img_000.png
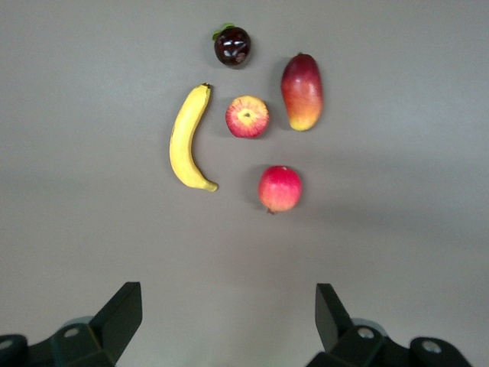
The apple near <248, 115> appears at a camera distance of 478 mm.
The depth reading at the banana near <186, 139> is 520 mm.
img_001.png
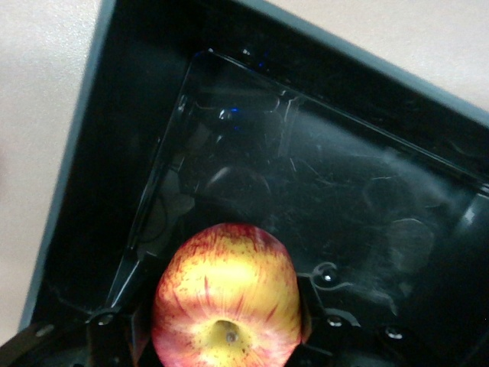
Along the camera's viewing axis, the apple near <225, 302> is 122 mm out.
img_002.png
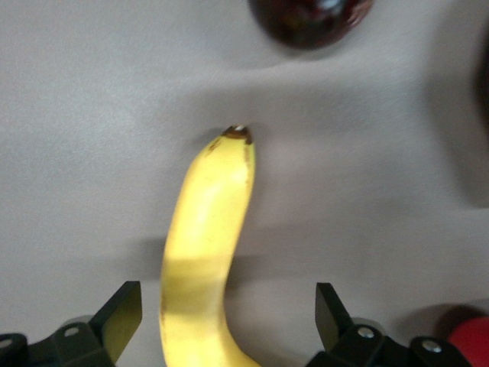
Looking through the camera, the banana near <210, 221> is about 147 mm away.
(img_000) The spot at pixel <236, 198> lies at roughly 576 mm from the camera.
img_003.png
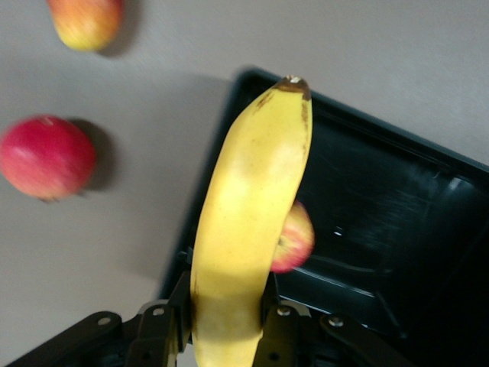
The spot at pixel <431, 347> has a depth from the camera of 344 mm.
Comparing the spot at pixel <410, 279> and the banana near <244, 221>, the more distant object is the spot at pixel <410, 279>.
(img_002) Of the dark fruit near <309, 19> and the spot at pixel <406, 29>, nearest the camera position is the dark fruit near <309, 19>.
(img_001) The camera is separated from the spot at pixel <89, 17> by 178 mm.
